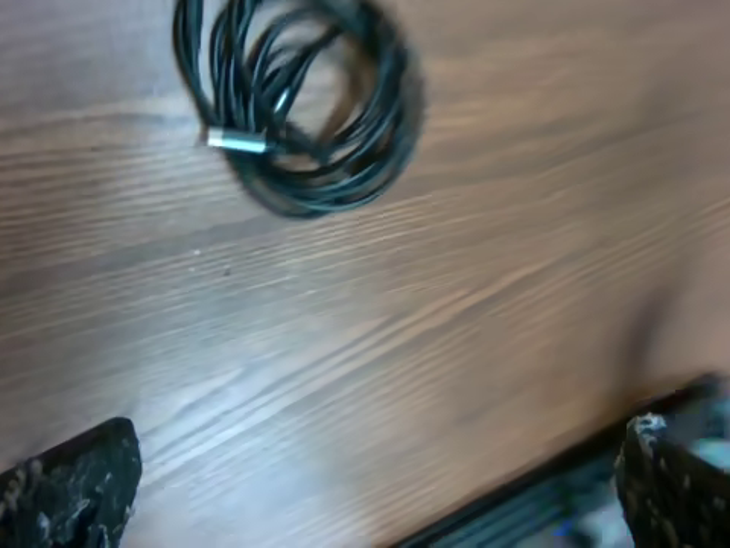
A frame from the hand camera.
Q1. If I'm looking through this camera, how far away is point (712, 236)?
Options: 8.9 inches | 18.7 inches
A1. 18.7 inches

Q2. If I'm looking through this camera, how far away is the coil at (300, 105)?
Options: 11.1 inches | 2.6 inches | 6.8 inches | 4.2 inches
A2. 11.1 inches

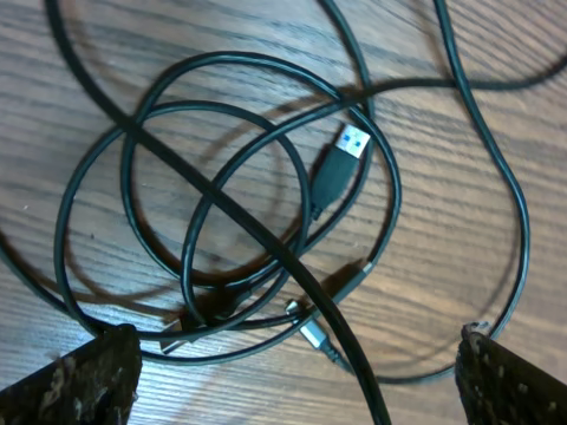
Q3. If I'm looking through this camera, how far away is the black USB plug at (344, 162)?
Options: 21.5 inches | 12.3 inches | 7.1 inches | 37.5 inches
A3. 7.1 inches

Q4. If I'm looking through this camera, how far away is point (475, 404)?
Options: 6.3 inches | 3.3 inches
A4. 3.3 inches

